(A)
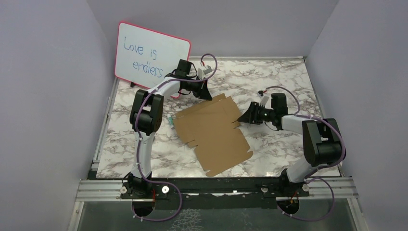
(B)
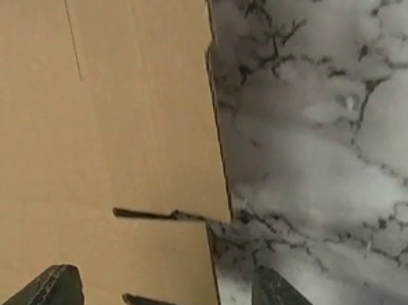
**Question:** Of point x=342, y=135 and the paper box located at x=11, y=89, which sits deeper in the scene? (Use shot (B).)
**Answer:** The paper box located at x=11, y=89

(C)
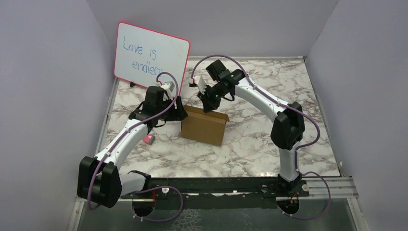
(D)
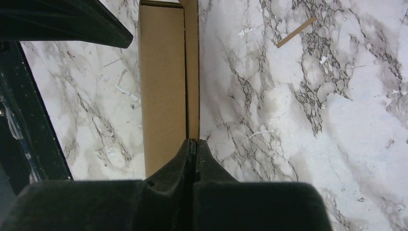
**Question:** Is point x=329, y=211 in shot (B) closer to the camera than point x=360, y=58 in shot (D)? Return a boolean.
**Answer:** True

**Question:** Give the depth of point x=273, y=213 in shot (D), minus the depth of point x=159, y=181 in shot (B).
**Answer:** -0.143m

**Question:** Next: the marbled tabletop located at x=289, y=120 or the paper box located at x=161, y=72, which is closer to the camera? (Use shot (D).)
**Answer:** The paper box

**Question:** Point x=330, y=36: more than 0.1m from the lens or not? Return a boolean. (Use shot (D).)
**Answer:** True

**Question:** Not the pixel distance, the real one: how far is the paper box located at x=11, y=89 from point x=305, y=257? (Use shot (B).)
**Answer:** Roughly 0.129m

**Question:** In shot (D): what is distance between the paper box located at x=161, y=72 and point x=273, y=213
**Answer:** Roughly 0.132m

